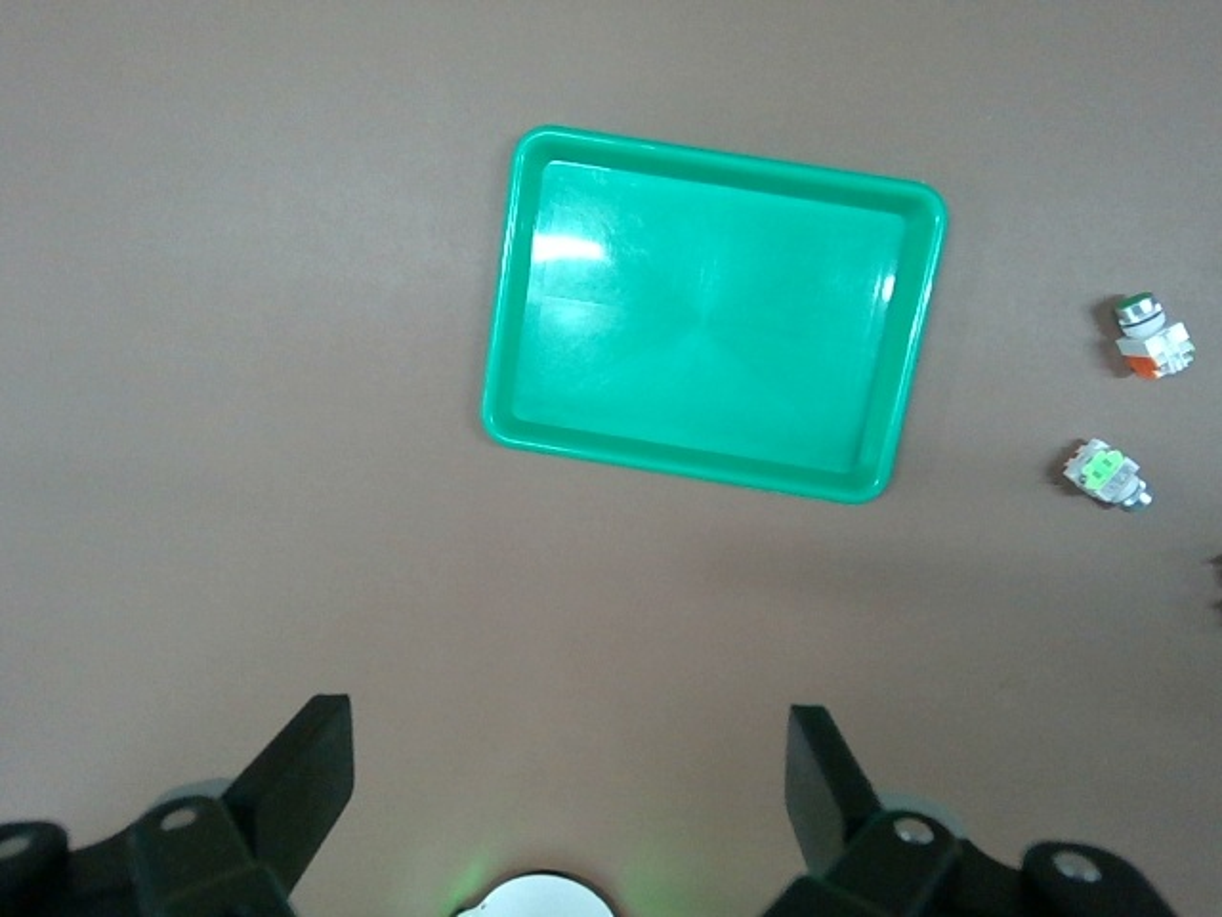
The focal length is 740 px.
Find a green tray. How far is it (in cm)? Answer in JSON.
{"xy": [716, 297], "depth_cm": 60.2}
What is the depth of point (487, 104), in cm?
58.4
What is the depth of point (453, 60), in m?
0.580
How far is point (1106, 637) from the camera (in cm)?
64.0
